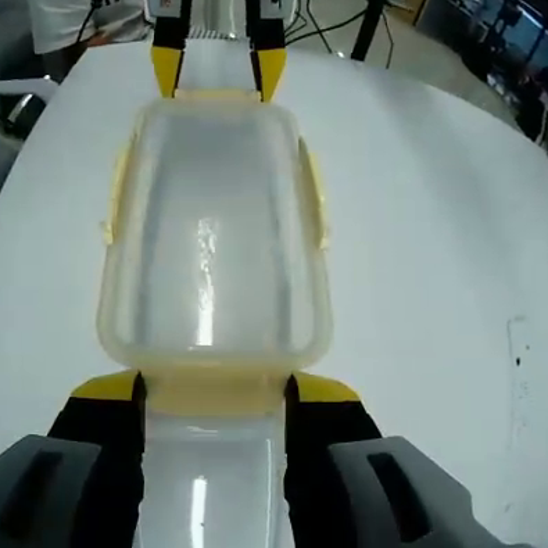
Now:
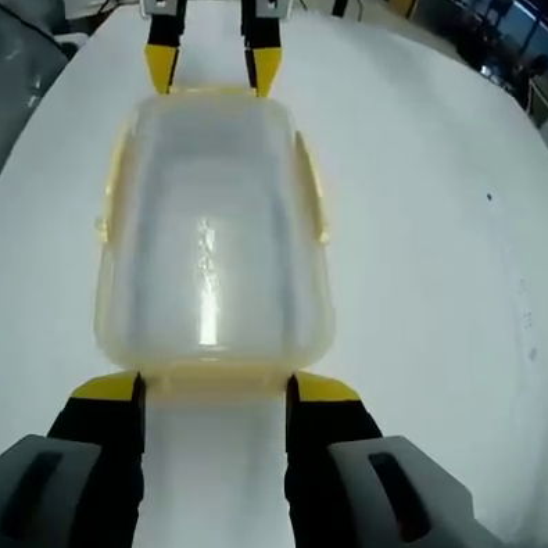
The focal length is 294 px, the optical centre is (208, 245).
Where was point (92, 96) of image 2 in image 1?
[38, 256]
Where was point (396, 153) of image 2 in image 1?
[435, 349]
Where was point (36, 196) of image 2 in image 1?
[0, 421]
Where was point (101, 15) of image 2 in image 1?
[80, 45]
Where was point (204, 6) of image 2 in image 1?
[199, 50]
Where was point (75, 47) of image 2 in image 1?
[40, 102]
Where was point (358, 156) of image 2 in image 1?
[390, 374]
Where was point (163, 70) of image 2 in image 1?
moved
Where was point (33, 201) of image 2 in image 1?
out of view
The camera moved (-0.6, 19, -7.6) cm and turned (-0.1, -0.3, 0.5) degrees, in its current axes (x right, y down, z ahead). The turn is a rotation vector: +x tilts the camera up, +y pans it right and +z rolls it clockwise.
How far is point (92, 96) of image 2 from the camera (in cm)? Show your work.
In image 1: (38, 256)
Lens distortion: too large to triangulate
Estimated depth ≈ 30.1 cm
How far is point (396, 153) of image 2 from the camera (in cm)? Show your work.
In image 1: (435, 349)
Lens distortion: too large to triangulate
Estimated depth ≈ 26.4 cm
